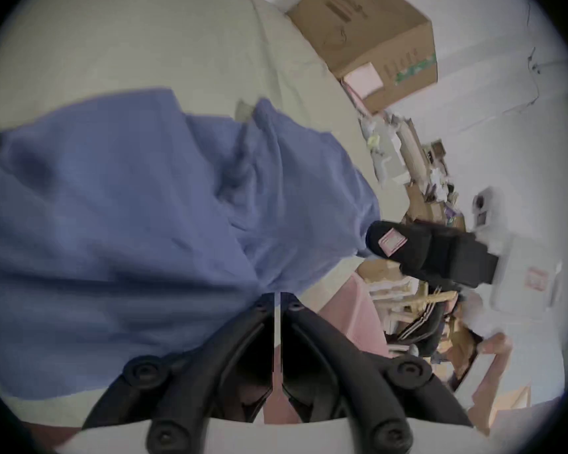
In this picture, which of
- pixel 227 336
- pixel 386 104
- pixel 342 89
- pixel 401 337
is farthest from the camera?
pixel 401 337

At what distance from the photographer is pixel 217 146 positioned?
0.13 meters

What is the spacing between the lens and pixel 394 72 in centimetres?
54.5

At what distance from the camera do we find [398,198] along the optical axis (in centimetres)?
67.8

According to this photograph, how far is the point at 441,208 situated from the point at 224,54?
2111 mm

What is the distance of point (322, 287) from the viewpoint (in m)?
0.20

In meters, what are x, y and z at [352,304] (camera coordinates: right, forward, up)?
(0.095, 0.236, -0.108)

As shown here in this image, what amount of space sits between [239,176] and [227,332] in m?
0.10

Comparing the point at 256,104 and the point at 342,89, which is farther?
the point at 342,89

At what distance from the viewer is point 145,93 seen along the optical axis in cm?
8.7

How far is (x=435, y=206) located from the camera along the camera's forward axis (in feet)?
4.80

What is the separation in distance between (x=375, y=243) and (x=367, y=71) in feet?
2.60

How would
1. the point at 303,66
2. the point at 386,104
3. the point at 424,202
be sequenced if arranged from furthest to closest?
the point at 424,202, the point at 386,104, the point at 303,66

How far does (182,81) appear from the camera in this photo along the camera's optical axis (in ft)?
0.38

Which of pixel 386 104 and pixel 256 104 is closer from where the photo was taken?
pixel 256 104

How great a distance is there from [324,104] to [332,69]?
434 mm

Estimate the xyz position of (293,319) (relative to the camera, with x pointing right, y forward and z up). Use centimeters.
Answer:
(0.4, 7.8, -4.2)

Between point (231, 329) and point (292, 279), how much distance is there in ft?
0.33

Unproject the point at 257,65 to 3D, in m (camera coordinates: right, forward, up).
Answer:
(-0.036, 0.202, 0.231)

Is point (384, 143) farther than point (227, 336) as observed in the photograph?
Yes

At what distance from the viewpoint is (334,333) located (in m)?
0.07

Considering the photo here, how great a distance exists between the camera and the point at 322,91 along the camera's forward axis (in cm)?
36.1

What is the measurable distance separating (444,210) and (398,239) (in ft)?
6.60
